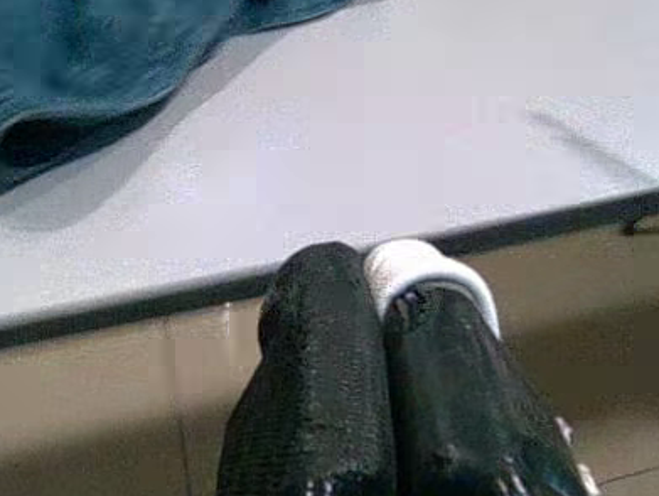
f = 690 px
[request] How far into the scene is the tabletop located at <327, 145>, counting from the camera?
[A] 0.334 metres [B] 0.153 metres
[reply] [A]
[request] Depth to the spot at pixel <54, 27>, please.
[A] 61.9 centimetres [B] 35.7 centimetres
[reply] [B]
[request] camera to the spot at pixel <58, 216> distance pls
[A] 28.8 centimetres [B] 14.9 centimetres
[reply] [A]
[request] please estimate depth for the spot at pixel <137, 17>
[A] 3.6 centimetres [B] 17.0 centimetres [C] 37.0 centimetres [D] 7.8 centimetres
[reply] [C]
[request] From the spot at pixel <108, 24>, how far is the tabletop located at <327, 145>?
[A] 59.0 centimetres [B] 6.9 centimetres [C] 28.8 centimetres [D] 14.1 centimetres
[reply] [D]
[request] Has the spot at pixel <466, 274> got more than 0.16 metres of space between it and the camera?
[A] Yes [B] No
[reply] [B]
